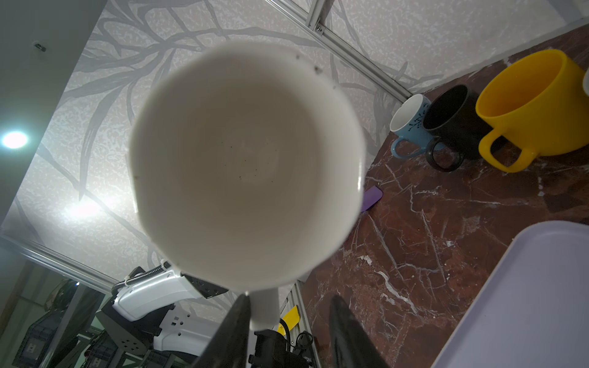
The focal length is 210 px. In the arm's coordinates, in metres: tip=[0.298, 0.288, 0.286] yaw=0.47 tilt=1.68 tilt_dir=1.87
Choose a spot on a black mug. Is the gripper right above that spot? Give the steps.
Black mug: pixel (452, 121)
Going straight down, the gripper lands at: (284, 303)
Gap right in the picture ≈ 0.208 m
Gap up in the picture ≈ 0.257 m
Picture right, in the arm's axes = (cos(yaw), sin(yaw)) = (cos(0.47), sin(0.47)) = (0.892, 0.453)
Picture up, in the arm's axes = (-sin(yaw), cos(yaw)) = (-0.453, 0.892)
Move = gap right × picture right + gap up × picture up = 0.208 × (0.892, 0.453) + 0.257 × (-0.453, 0.892) = (0.069, 0.323) m
New position = tip + move = (0.298, 0.288) + (0.069, 0.323) = (0.367, 0.611) m
Length of the move = √(0.069² + 0.323²) = 0.330 m
Lined up (within 0.02 m)? 0.330 ≥ 0.02, so no
